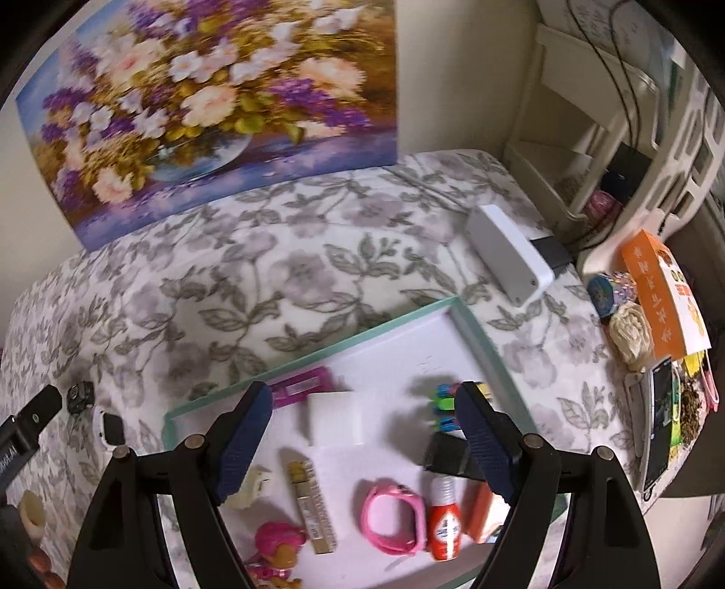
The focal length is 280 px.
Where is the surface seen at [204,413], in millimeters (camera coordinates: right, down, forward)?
(-142, 93, 212)

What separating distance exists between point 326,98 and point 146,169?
10.60 inches

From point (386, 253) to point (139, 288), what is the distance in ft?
1.057

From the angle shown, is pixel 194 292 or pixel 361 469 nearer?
pixel 361 469

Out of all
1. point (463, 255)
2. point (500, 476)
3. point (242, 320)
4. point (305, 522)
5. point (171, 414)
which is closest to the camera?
point (500, 476)

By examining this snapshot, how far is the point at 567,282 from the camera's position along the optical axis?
27.8 cm

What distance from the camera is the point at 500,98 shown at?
337 millimetres

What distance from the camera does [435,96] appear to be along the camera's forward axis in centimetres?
33.5

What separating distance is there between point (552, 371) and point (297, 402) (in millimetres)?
249

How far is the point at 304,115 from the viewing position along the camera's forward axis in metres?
0.283

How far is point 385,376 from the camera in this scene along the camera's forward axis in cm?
23.4

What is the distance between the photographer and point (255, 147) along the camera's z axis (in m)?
0.302

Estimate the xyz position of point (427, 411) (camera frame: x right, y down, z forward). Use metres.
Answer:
(0.056, 0.084, 0.219)

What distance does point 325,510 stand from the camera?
179mm

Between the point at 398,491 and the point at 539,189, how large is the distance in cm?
48.1

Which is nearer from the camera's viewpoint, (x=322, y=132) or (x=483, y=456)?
(x=483, y=456)

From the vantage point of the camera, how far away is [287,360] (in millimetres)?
242
